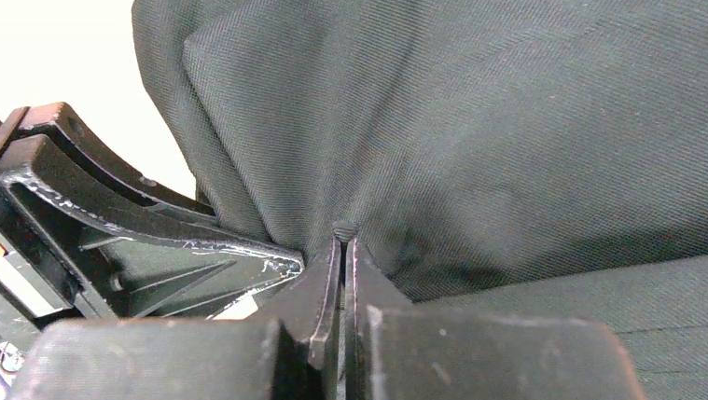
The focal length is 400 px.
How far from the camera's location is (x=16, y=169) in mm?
116

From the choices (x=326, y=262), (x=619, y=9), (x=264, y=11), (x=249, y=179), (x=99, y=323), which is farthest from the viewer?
(x=249, y=179)

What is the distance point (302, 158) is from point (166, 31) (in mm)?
77

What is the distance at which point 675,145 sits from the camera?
5.30 inches

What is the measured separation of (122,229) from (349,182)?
92 mm

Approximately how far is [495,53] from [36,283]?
0.17 m

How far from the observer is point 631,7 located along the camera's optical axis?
0.14 metres

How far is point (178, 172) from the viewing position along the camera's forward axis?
0.27 metres

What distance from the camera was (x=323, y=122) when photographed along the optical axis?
0.18 meters

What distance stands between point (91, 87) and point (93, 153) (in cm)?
15.7

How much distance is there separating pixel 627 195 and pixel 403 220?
8.2 centimetres

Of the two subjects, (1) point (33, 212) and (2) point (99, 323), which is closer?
(2) point (99, 323)

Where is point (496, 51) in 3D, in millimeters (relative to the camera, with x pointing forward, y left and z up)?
(147, -52, 54)

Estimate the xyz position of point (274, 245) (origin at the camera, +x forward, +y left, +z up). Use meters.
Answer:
(0.188, 0.037, -0.022)

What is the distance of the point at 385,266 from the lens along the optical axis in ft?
0.59

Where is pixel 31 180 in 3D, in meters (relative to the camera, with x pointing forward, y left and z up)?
(0.117, 0.097, 0.006)

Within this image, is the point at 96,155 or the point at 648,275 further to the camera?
the point at 96,155

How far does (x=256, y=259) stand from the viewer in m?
0.18

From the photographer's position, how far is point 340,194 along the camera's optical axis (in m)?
0.18

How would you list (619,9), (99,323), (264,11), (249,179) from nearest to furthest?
1. (99,323)
2. (619,9)
3. (264,11)
4. (249,179)

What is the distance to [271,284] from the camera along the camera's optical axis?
19.8 cm

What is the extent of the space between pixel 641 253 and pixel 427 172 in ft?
0.27

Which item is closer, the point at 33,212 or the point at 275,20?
the point at 33,212
